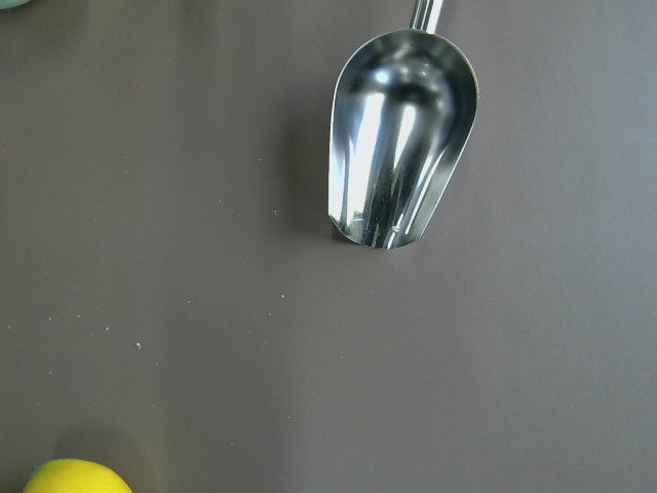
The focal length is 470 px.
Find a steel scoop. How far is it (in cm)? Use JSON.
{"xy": [407, 92], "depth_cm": 33.6}
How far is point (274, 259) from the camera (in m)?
0.351
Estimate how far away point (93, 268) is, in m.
0.358
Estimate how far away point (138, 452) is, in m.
0.342
